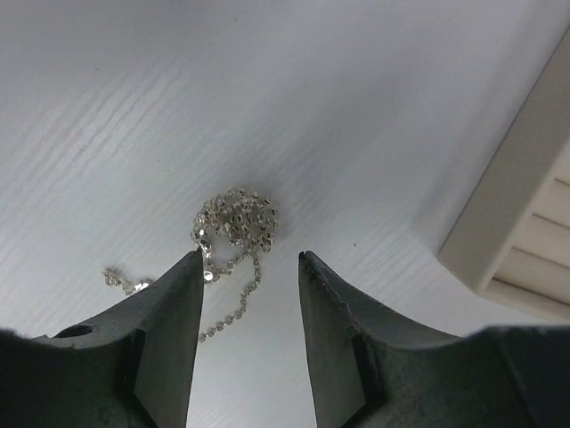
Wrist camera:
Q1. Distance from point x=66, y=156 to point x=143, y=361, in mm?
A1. 106

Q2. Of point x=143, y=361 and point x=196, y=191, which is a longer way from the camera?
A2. point x=196, y=191

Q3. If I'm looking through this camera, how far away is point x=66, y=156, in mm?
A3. 142

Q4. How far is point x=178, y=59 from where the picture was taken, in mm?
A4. 136

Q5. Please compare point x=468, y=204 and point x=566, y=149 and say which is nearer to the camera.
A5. point x=566, y=149

